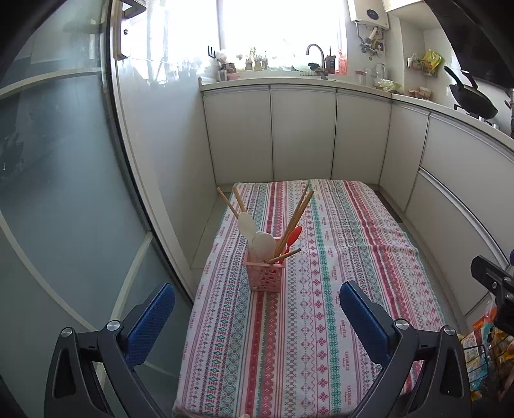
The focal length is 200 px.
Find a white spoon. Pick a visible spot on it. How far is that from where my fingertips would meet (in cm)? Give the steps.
Where the fingertips would meet: pixel (257, 277), depth ≈ 13.1 cm
White spoon: pixel (263, 246), depth ≈ 36.9 cm
Forward = object depth − fingertip depth = 36.9 − 13.1 = 23.8 cm
Right of the fingertips ≈ 1.0 cm
Down from the fingertips ≈ 0.3 cm
Straight-line distance = √(forward² + right² + down²) = √(23.8² + 1.0² + 0.3²) = 23.8 cm
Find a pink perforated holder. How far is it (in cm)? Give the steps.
Pixel: (265, 277)
Opposite edges: (246, 267), (282, 275)
Size in pixels = √((282 − 246)² + (275 − 267)²) = 37 px
Actual size ≈ 7.3 cm
Depth = focal length × actual size / size in pixels = 200 × 7.3 / 37 = 39.5 cm
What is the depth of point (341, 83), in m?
0.864
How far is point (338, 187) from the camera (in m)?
0.765
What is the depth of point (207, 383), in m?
0.263
